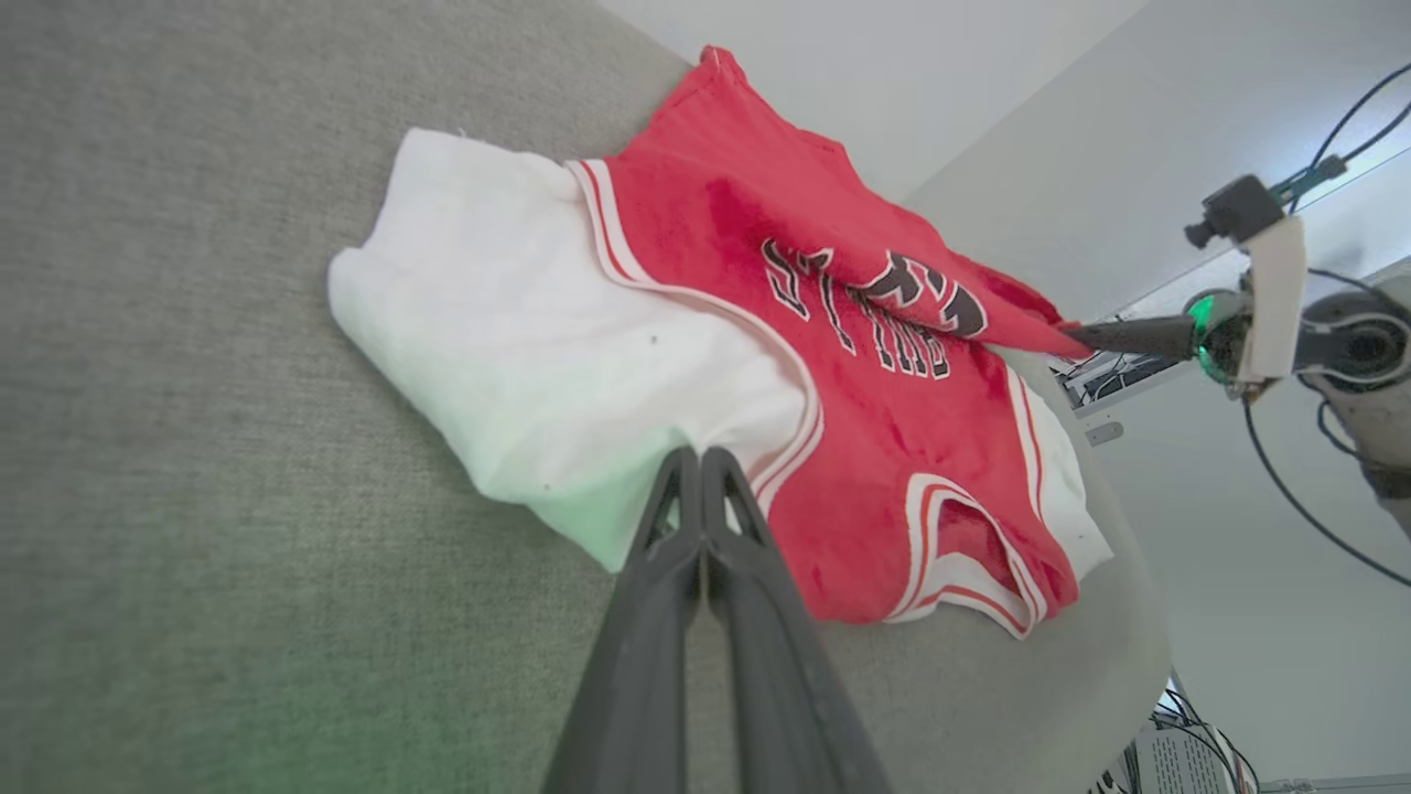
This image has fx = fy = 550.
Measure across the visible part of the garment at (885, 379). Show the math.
Real size ≈ 33.0 cm
Edges: (696, 69), (1035, 624)
Size in the image = √((1035 − 696)² + (624 − 69)²) = 650 px
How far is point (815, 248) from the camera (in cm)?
25.0
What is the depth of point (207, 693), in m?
0.09
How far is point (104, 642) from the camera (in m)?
0.09
